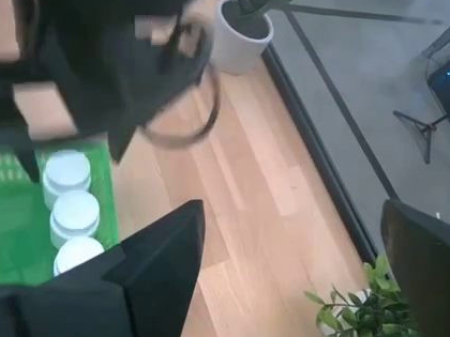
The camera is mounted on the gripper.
**If the green basket located at [5, 251] were shoved to the right across the picture, would it head toward the edge or the middle?
(a) the edge (b) the middle**
b

**If a hook dragged the bottle located at [68, 165] horizontally until it reached the nearer side edge of the picture, would it move right or left?
(a) left (b) right**
a

